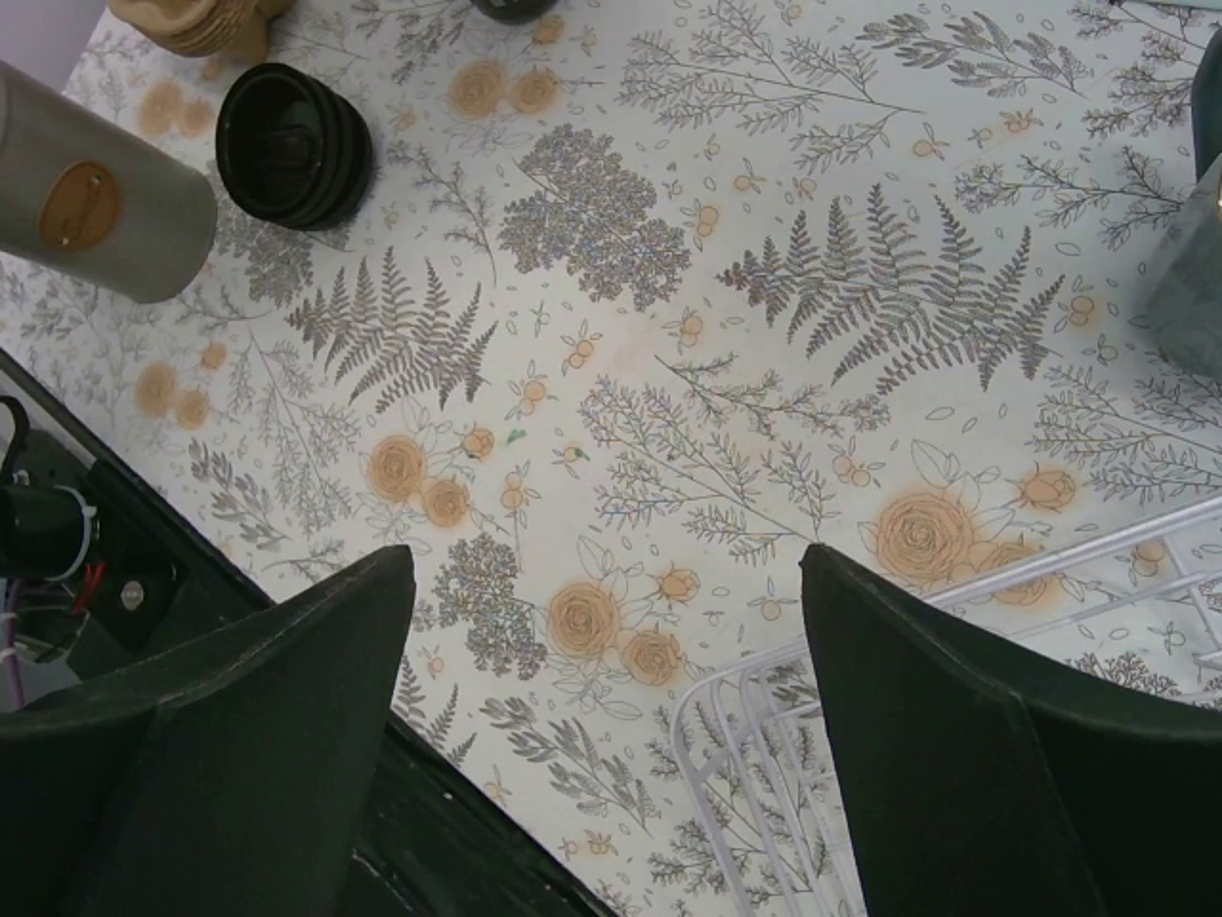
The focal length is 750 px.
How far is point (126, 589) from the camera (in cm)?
49.8
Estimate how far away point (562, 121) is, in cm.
43.6
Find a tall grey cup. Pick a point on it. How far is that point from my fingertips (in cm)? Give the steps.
Where the fingertips would meet: pixel (604, 563), depth ≈ 14.9 cm
Tall grey cup: pixel (96, 182), depth ≈ 44.4 cm
Ahead = object depth - fingertip depth = 44.4 - 14.9 = 29.5 cm
Right of the fingertips ≈ -30.7 cm
Down from the fingertips ≈ -18.9 cm
Straight-line distance = √(ahead² + right² + down²) = √(29.5² + (-30.7)² + (-18.9)²) = 46.6 cm
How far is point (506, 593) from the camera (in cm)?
40.9
